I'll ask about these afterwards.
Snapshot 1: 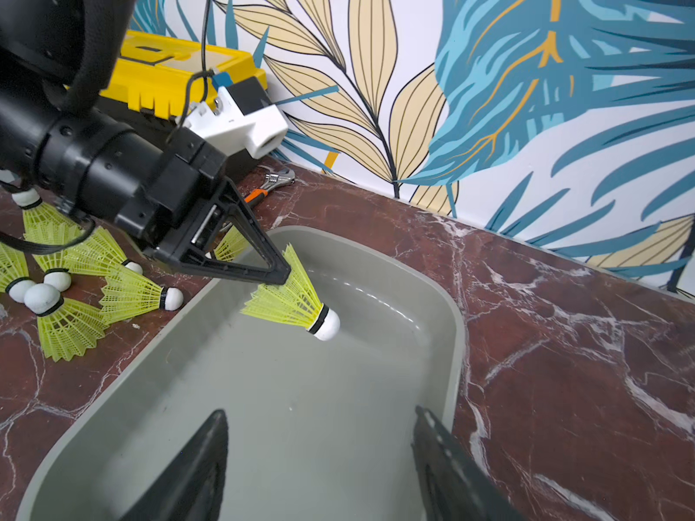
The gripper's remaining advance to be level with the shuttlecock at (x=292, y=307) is 14 cm.
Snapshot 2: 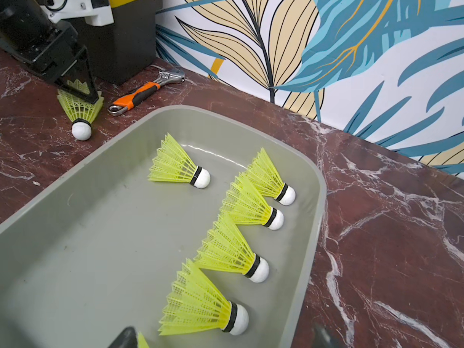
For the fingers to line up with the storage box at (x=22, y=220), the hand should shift 19 cm to the left.
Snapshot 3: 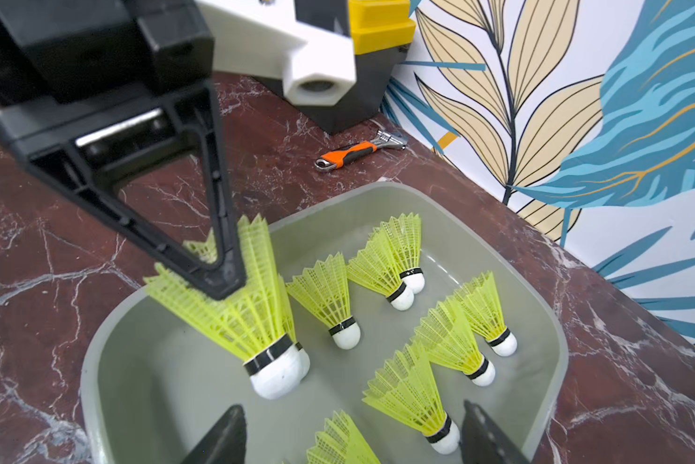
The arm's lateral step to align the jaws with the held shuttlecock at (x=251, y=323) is 5 cm to the left.
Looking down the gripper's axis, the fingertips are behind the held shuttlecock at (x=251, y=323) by 6 cm.
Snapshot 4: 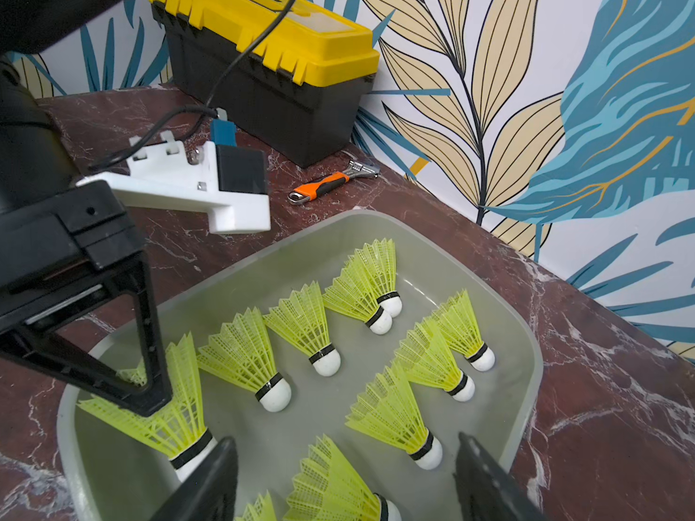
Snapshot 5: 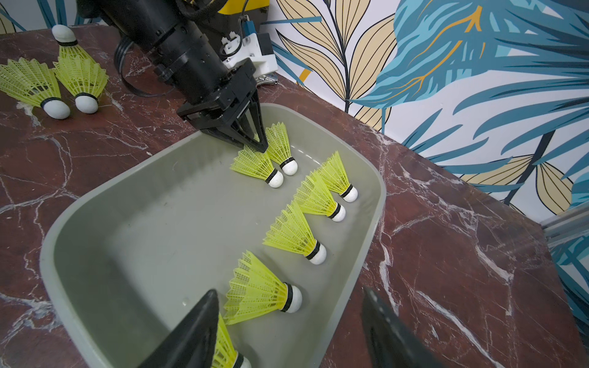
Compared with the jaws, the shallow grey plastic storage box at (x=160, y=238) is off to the left.
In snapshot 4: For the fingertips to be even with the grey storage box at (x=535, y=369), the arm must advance 16 cm.
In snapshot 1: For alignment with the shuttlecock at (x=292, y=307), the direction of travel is left.
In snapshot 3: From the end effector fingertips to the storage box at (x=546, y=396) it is 23 cm.
